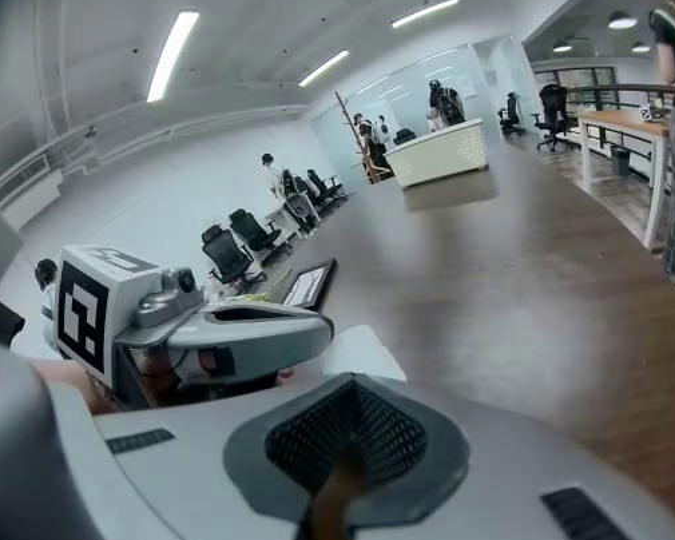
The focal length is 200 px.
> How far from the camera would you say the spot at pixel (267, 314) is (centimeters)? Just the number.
15.9
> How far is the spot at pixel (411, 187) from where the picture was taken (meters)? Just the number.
0.681
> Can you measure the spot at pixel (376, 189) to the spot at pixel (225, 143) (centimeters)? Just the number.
406.0
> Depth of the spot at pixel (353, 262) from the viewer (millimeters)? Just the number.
426
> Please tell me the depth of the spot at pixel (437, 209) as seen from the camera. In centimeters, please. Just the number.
43.4
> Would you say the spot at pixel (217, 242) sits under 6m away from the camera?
Yes
